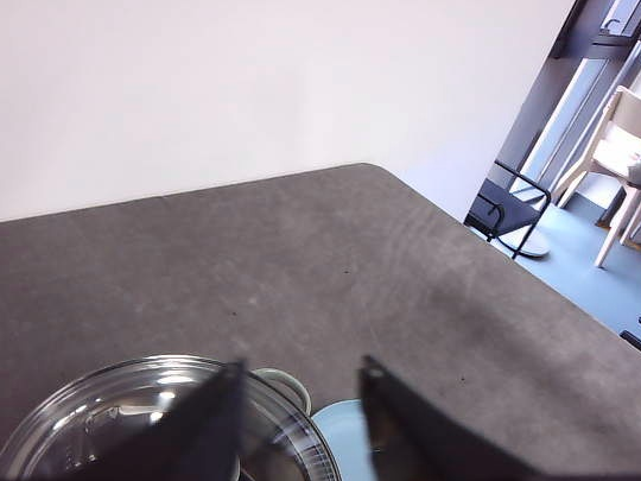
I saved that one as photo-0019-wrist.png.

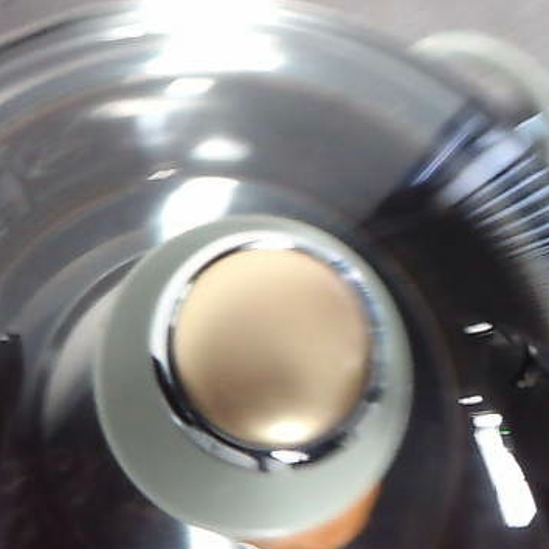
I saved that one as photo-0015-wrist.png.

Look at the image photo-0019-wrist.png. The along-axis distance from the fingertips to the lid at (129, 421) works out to 0.244 m.
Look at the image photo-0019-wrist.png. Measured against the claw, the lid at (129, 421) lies left.
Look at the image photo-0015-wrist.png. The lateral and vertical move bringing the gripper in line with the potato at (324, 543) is 0.015 m right and 0.051 m down.
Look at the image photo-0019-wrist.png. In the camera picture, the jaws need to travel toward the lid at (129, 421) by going down.
